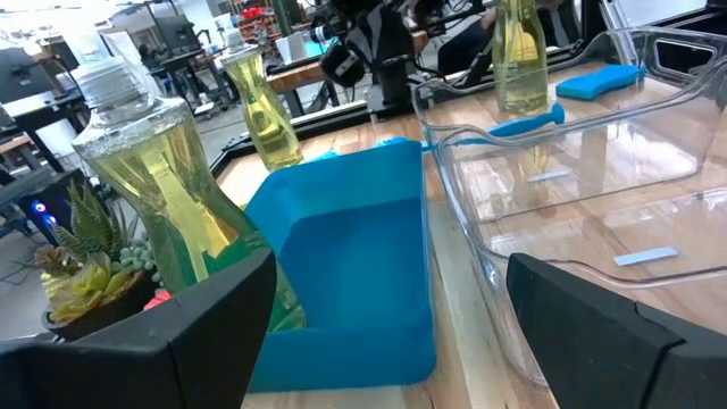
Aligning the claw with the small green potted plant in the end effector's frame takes 25cm left and 12cm down.
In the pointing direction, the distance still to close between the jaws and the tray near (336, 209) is 34cm.
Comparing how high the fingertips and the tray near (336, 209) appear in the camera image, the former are lower.
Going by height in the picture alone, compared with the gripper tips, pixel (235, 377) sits lower.
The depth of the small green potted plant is 33cm.
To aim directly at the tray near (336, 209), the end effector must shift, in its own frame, down.
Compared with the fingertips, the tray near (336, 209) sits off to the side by 5cm left.
